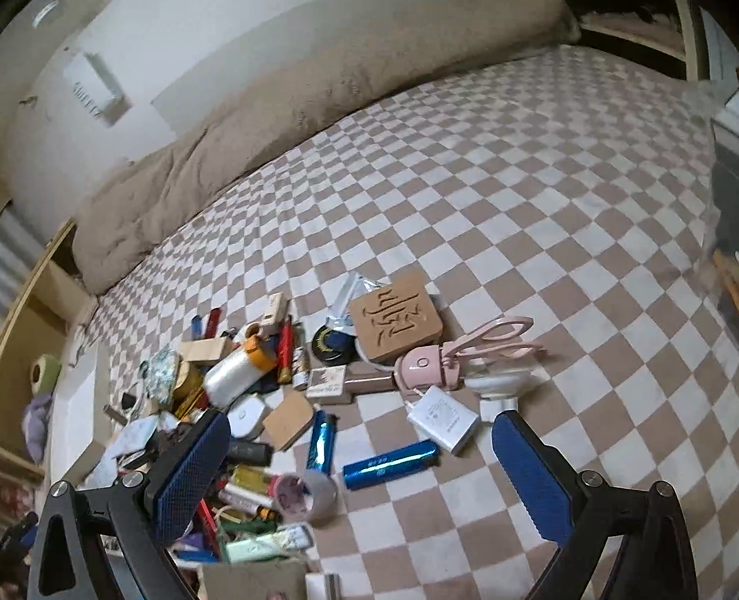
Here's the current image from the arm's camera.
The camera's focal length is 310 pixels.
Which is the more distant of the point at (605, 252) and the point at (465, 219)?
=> The point at (465, 219)
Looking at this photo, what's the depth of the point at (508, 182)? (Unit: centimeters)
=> About 36.1 cm
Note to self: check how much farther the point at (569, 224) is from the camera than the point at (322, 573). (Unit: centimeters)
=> About 11.3 cm
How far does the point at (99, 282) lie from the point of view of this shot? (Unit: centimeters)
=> About 78.3 cm
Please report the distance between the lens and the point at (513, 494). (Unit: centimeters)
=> About 17.4 cm
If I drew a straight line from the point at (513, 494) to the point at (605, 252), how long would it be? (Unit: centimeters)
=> About 24.5 cm
